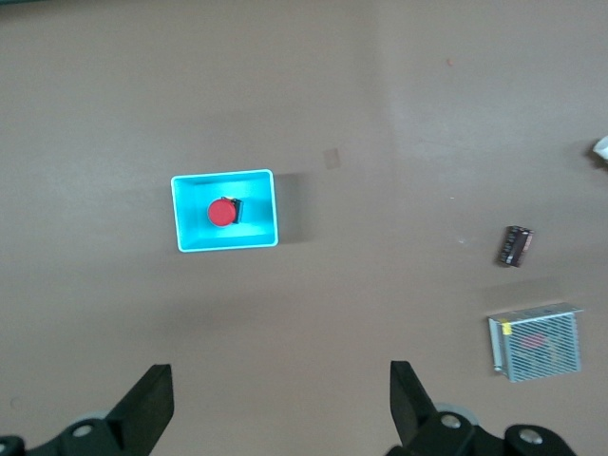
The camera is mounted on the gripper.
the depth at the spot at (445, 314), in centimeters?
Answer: 60.0 centimeters
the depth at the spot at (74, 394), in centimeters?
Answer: 63.1 centimeters
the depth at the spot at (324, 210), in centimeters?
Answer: 58.6 centimeters
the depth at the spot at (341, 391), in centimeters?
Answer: 61.9 centimeters
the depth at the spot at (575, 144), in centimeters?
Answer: 56.5 centimeters
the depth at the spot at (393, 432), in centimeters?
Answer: 62.5 centimeters
